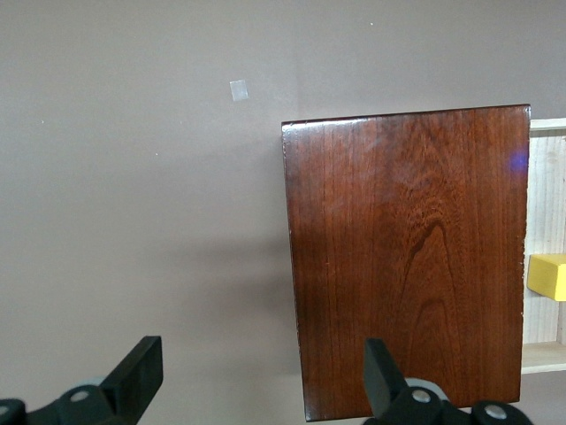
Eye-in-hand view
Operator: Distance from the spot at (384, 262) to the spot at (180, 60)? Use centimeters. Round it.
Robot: Going straight from the spot at (180, 60) to the spot at (384, 262) covers 43 centimeters.
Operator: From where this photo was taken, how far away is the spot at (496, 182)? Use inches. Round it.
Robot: The estimated depth of the spot at (496, 182) from the camera is 14 inches.
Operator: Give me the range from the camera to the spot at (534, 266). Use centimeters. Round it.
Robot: Seen from the camera, the spot at (534, 266) lies at a depth of 46 centimeters.
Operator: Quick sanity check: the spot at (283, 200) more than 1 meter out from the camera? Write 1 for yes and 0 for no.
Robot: 0
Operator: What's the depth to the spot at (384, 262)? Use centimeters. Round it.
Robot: The spot at (384, 262) lies at roughly 37 centimeters from the camera.
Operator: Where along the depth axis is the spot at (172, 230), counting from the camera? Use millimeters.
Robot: Looking through the camera, the spot at (172, 230) is about 570 millimeters away.
